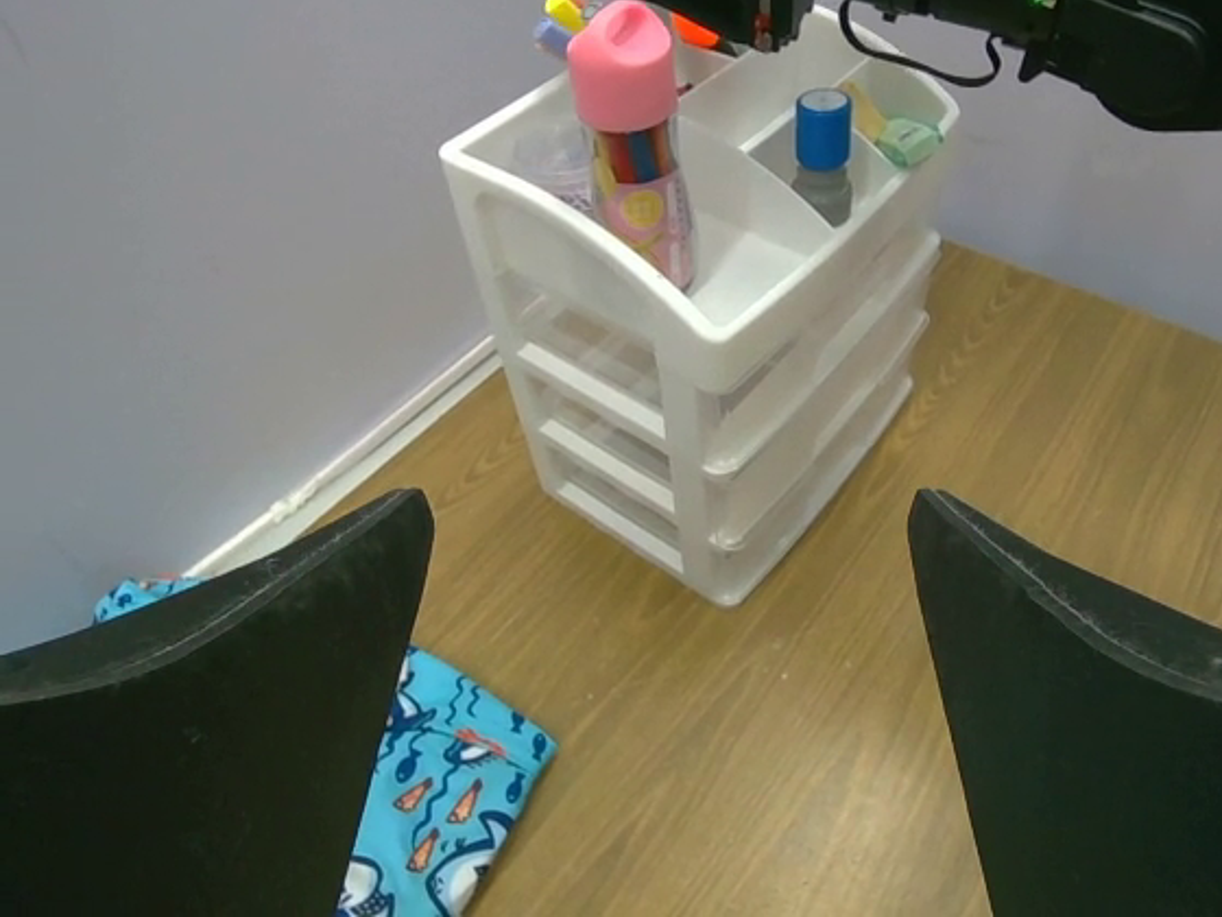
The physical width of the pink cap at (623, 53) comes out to 4.0 cm.
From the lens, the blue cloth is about 44.3 cm away.
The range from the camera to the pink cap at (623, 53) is 32.4 cm.
